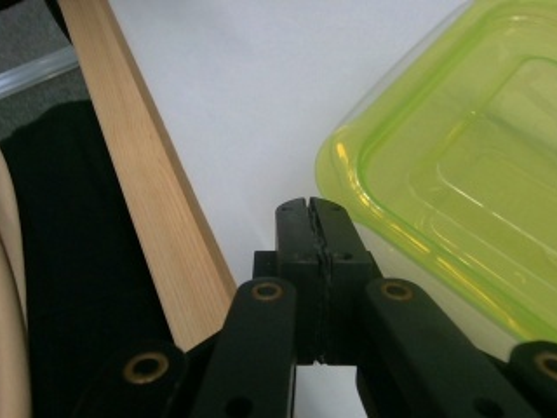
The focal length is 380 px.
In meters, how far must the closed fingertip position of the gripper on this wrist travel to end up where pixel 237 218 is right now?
0.058

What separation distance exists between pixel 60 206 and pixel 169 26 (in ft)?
0.513

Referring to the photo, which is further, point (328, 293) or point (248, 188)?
point (248, 188)

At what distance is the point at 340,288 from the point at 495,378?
0.032 m

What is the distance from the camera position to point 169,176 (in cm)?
17.7

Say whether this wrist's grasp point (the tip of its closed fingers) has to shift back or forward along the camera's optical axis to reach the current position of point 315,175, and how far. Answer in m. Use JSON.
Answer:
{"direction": "forward", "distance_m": 0.057}

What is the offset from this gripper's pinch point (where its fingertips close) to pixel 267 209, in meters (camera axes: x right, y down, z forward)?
(-0.013, -0.006, 0.052)

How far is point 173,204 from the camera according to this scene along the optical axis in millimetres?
171

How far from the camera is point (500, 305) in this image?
0.130 metres

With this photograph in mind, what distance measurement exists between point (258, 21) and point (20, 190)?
22.2cm

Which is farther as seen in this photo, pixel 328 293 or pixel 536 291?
pixel 536 291

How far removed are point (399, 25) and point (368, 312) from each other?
186 millimetres

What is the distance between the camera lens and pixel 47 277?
255 mm

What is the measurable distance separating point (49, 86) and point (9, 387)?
3.661ft

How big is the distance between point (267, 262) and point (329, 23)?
0.551ft

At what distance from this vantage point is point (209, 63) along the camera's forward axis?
0.202 meters

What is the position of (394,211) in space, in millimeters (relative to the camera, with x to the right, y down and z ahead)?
(49, 1, 162)

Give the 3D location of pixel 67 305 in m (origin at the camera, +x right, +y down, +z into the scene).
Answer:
(-0.139, 0.063, 0.246)

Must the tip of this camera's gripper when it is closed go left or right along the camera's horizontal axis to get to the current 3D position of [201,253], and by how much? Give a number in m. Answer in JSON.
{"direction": "left", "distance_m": 0.041}

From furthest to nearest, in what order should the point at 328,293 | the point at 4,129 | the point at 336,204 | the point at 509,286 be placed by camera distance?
1. the point at 4,129
2. the point at 509,286
3. the point at 336,204
4. the point at 328,293

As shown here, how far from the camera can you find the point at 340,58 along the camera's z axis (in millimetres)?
197

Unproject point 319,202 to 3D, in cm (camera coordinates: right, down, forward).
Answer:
(1.2, -0.2, 11.2)

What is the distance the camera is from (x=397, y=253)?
0.152 metres

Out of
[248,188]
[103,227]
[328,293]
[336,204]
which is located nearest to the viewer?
[328,293]

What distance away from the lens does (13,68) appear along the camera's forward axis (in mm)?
1126

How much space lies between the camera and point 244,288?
7.2cm

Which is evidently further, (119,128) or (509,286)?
(119,128)
